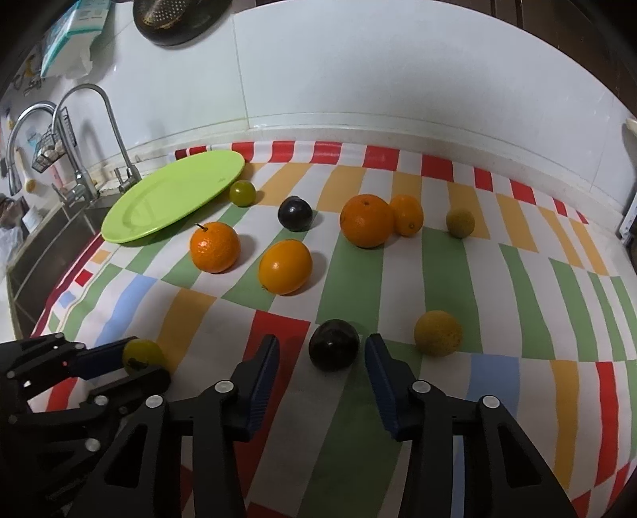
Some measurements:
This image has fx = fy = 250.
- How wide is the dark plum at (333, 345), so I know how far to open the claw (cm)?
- 2.6 cm.
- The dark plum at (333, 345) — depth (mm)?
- 115 mm.
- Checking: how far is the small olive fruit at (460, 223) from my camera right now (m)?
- 0.182 m.
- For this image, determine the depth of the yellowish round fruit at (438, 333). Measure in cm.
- 11.6 cm.
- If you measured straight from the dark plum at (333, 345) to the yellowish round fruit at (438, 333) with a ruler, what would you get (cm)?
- 5.5 cm.
